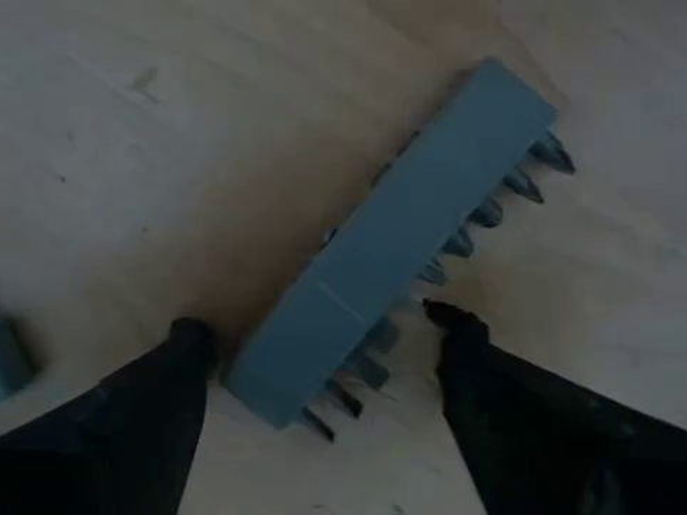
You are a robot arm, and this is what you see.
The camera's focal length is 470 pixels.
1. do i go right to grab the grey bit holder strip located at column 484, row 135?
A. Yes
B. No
A
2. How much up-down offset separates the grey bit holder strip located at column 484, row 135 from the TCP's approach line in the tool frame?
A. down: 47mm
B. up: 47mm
B
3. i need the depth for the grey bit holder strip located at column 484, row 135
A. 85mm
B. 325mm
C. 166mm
A
